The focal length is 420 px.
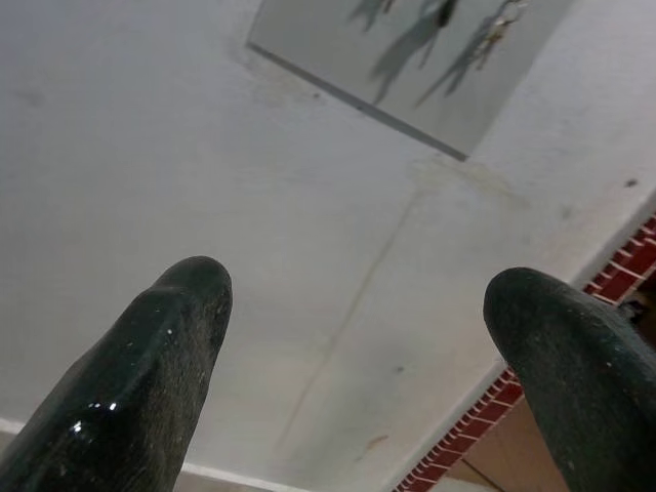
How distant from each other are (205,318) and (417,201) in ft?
1.755

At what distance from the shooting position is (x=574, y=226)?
634 mm

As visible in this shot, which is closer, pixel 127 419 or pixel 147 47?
pixel 127 419

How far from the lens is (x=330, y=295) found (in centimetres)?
67.8

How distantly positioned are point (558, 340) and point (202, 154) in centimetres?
52.8

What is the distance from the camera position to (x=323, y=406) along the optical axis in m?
0.825

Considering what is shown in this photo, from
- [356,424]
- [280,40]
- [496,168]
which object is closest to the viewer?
[280,40]

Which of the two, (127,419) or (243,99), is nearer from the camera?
(127,419)

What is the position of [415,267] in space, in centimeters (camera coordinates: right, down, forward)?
(13.6, 3.4, 65.5)

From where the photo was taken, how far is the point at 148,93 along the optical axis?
50.1 centimetres

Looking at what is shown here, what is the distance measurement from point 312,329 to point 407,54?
17.70 inches

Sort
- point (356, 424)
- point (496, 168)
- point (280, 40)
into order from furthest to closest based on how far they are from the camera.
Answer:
point (356, 424) > point (496, 168) > point (280, 40)

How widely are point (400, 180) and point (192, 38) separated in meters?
0.309

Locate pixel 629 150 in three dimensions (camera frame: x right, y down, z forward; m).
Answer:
(0.417, -0.132, 0.572)

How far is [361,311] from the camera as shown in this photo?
699 mm

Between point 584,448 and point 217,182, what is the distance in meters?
0.546

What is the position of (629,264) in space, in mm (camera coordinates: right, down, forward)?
(450, 29, 617)

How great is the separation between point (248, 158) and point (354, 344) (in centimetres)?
38.1

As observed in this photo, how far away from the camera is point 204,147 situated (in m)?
0.538

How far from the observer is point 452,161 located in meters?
0.560

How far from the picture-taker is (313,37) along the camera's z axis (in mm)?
471

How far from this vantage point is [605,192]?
0.606m

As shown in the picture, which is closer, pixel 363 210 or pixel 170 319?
pixel 170 319
